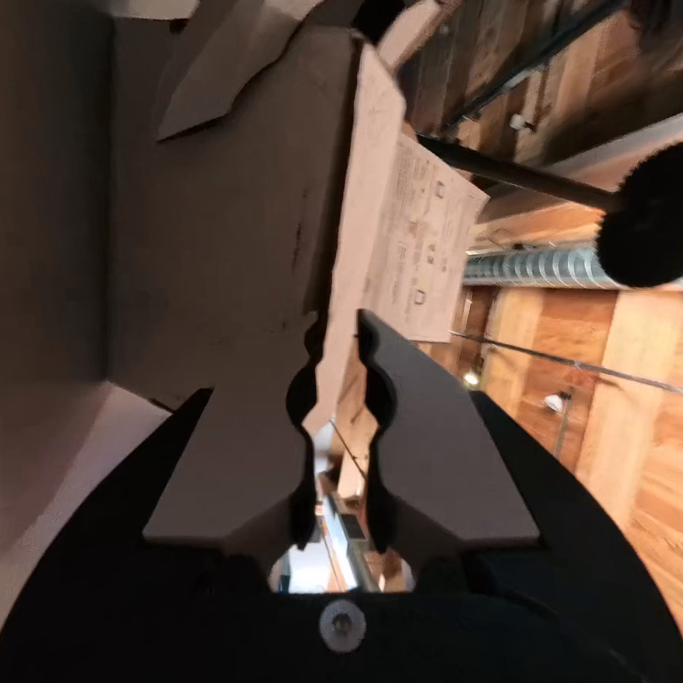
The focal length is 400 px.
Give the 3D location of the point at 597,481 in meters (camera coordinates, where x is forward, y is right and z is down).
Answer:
(2.563, 1.653, 0.899)

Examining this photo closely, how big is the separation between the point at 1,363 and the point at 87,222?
0.069 metres

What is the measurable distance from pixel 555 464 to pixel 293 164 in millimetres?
113

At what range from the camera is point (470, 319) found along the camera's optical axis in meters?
4.752

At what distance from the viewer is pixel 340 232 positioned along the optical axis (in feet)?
0.444

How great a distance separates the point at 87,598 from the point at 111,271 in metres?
0.148

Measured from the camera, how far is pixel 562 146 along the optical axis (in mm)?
3529

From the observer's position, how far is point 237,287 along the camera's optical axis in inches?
5.74

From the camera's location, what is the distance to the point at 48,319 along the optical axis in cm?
13.3

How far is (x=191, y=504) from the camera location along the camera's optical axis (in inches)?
2.66

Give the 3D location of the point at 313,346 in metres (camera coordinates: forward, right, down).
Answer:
(0.116, -0.008, 0.001)

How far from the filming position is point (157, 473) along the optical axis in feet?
0.240

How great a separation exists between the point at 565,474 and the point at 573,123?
440.6cm

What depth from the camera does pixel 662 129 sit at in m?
1.692

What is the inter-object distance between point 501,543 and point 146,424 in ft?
1.026

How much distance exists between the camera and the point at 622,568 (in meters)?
0.059

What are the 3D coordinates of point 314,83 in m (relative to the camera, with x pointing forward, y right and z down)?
(0.124, -0.008, -0.080)

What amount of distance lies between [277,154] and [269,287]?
44 mm
